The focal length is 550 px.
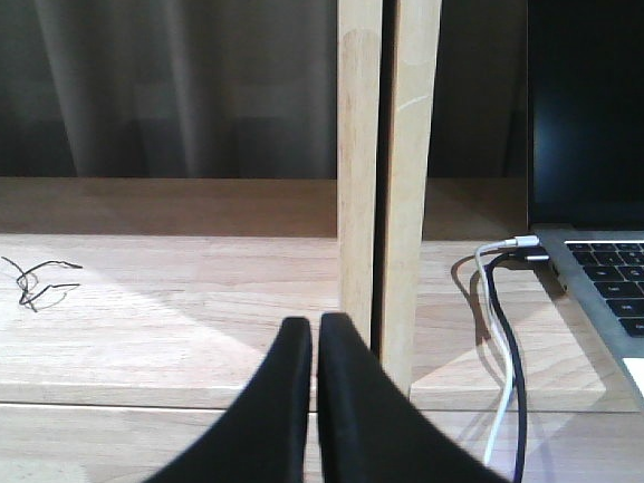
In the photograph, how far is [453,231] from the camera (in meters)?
0.485

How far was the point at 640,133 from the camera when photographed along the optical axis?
1.486 ft

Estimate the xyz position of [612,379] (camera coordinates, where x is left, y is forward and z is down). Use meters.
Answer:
(-0.169, 0.331, 0.080)

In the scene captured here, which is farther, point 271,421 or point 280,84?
point 280,84

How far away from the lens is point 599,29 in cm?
44.2

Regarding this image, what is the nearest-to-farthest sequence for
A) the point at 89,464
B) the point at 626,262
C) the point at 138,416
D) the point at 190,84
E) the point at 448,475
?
the point at 448,475 → the point at 138,416 → the point at 89,464 → the point at 626,262 → the point at 190,84

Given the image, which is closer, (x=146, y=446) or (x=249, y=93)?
(x=146, y=446)

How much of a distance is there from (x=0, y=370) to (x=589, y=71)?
0.478 m

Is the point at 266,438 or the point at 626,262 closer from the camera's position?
the point at 266,438

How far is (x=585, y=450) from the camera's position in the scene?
34.6cm

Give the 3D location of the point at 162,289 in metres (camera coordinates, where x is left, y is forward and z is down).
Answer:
(0.119, 0.414, 0.036)

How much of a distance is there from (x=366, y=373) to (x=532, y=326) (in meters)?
0.316

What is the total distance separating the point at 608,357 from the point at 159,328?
0.284m

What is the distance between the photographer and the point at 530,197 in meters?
0.463

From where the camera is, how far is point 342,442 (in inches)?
2.91

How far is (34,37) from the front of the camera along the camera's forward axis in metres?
0.615

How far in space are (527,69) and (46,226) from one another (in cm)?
44.0

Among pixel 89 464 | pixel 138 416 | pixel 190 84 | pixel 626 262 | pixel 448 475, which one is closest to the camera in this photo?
pixel 448 475

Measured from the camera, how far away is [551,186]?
461mm

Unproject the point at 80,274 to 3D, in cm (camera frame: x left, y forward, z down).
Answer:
(18.7, 43.2, 2.6)

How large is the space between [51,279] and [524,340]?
0.346 metres

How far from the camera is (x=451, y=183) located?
0.573 metres

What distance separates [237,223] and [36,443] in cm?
22.8
